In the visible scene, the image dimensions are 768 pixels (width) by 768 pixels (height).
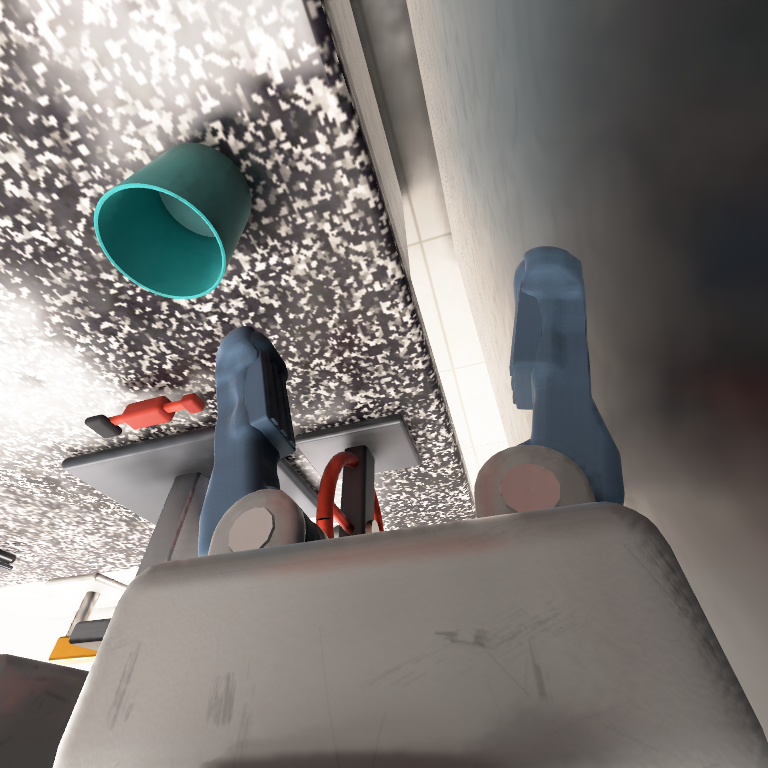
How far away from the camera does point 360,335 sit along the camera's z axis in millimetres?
385

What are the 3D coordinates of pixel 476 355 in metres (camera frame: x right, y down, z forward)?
(0.384, -0.118, 1.651)

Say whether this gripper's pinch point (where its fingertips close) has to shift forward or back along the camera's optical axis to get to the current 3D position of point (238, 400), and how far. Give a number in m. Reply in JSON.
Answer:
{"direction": "back", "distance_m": 0.018}

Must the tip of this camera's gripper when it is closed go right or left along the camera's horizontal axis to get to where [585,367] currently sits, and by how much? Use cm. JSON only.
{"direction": "right", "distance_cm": 3.8}

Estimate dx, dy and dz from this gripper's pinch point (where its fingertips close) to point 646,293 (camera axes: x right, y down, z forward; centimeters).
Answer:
(6.5, -0.3, -2.0)

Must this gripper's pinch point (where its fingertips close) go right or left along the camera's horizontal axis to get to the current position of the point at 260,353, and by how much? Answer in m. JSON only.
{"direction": "left", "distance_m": 0.037}

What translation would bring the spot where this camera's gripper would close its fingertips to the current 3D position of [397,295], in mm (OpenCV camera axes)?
(10, -58, 232)

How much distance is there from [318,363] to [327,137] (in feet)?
0.68

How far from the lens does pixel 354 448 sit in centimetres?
48.9

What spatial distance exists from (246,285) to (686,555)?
1.106 ft

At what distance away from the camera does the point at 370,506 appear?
452 mm

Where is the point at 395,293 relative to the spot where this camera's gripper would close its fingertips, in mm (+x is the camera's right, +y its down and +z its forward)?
(9, -60, 231)

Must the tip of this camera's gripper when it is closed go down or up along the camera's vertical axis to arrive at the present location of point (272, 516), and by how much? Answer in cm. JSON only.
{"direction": "down", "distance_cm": 4.5}

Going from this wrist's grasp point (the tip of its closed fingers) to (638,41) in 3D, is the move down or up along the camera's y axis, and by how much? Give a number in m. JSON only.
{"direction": "up", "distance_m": 0.050}

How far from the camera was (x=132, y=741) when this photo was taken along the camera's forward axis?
0.04 m

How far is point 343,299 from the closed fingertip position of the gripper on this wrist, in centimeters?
24.4

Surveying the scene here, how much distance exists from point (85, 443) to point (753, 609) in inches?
24.51

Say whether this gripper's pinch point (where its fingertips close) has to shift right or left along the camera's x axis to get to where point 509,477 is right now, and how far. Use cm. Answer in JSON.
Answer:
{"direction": "right", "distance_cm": 1.9}

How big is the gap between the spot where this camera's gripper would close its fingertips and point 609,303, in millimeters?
70

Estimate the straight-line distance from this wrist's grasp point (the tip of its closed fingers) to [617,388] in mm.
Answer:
82
